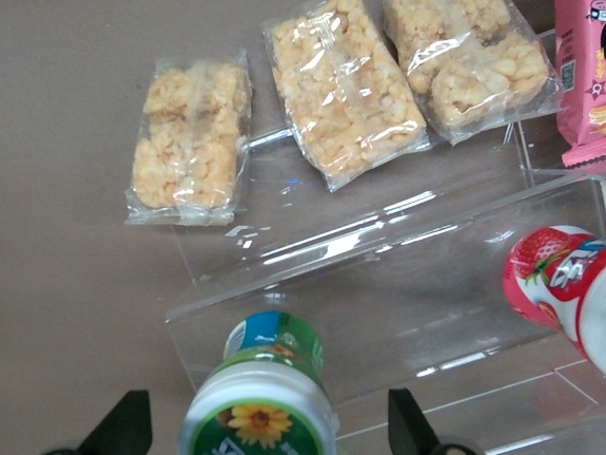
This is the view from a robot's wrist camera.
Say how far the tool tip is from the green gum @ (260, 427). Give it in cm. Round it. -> I estimate 2 cm.
